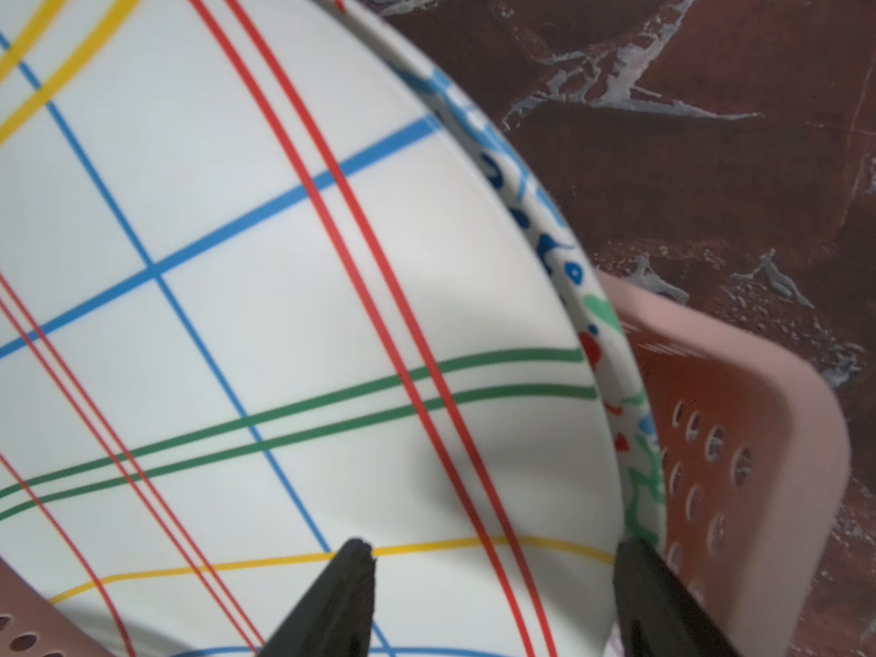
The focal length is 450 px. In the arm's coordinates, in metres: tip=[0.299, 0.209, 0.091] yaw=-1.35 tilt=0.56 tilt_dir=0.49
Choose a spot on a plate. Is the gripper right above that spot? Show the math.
Plate: at (219, 345)
Going straight down, the gripper lands at: (503, 540)
Offset right in the picture: about -0.069 m
Offset up in the picture: about 0.041 m
Picture right, in the arm's axes = (cos(yaw), sin(yaw)) = (cos(-1.35), sin(-1.35)) = (0.219, -0.976)
Picture up, in the arm's axes = (-sin(yaw), cos(yaw)) = (0.976, 0.219)
Move = offset right * picture right + offset up * picture up = -0.069 * (0.219, -0.976) + 0.041 * (0.976, 0.219) = (0.025, 0.076) m
Target = tip + move = (0.299, 0.209) + (0.025, 0.076) = (0.324, 0.285) m
Distance to move = sqrt(0.025^2 + 0.076^2) = 0.080 m
Lined up (within 0.02 m)? 0.080 >= 0.02, so no
